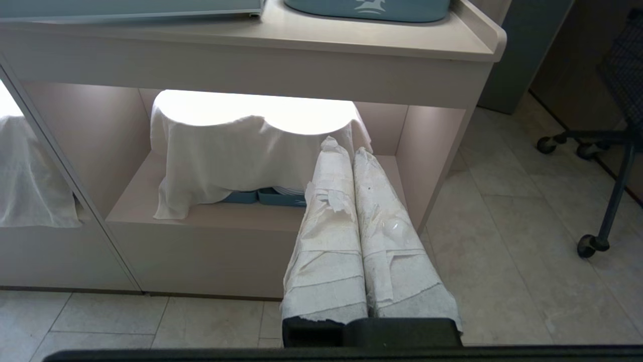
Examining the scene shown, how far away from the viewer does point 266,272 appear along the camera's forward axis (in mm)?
1012

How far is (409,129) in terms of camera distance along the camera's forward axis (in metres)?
0.991

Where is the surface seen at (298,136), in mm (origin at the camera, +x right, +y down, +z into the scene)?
(-57, -108, 768)

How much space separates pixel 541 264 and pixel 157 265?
145.6 centimetres

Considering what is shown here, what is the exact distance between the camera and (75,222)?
849 mm

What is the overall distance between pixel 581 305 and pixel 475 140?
967 mm

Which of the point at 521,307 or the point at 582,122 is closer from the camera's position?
the point at 521,307

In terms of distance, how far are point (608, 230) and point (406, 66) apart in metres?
1.322

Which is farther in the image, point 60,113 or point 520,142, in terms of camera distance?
point 520,142

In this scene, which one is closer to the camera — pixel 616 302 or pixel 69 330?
pixel 69 330

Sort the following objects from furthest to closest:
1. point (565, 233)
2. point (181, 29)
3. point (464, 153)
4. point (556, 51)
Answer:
1. point (556, 51)
2. point (464, 153)
3. point (565, 233)
4. point (181, 29)

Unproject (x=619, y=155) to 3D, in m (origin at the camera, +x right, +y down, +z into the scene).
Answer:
(1.609, -0.144, 1.747)

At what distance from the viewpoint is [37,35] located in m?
0.525

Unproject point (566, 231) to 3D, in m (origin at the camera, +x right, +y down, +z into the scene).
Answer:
(1.111, 0.227, 1.469)

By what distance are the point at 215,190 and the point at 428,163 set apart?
557mm

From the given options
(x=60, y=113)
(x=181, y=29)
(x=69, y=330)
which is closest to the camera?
(x=181, y=29)

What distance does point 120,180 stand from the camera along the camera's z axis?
91.8cm

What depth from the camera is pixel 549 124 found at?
6.679 feet

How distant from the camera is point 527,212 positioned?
5.001ft

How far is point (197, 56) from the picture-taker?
1.795 feet

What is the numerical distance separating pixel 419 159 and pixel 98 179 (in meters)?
0.831

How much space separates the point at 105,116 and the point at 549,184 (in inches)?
76.05

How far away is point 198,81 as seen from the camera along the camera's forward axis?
579mm
